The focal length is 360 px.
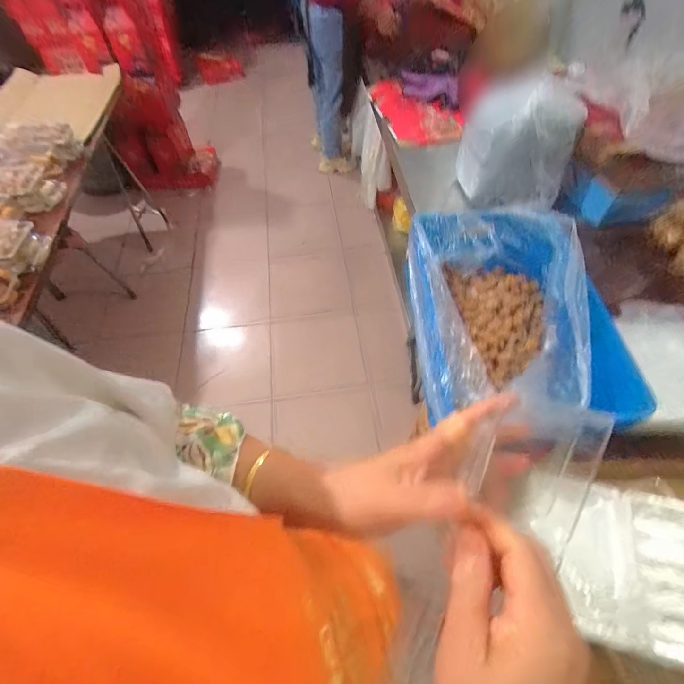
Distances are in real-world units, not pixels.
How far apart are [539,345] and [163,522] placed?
0.786 meters

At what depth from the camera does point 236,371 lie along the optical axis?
1834 mm

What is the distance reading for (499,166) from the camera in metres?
0.967

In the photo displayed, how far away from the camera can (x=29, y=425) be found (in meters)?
0.150

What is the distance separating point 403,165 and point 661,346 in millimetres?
1309

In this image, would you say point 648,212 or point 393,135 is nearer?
point 648,212

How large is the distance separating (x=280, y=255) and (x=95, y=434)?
178.6 cm

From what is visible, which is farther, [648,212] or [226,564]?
[648,212]

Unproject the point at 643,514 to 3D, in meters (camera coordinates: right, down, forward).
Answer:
(0.480, 0.275, 0.577)

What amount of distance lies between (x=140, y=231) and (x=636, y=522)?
8.073ft

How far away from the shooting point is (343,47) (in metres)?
1.900

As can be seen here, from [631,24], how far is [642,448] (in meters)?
1.160

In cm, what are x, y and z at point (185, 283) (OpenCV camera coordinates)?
(-90.0, -33.6, 208.7)

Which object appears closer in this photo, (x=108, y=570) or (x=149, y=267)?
(x=108, y=570)

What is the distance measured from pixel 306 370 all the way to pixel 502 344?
1118 mm

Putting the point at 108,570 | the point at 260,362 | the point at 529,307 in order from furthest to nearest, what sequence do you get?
the point at 260,362
the point at 529,307
the point at 108,570

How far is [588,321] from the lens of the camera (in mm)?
664

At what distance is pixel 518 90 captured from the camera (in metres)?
0.820

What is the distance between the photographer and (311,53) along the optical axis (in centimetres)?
207.0

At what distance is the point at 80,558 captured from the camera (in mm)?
130

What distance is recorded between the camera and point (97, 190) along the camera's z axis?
89.56 inches

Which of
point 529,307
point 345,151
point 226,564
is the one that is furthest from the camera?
point 345,151

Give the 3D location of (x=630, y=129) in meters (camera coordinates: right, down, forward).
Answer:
(0.672, -0.495, 0.843)
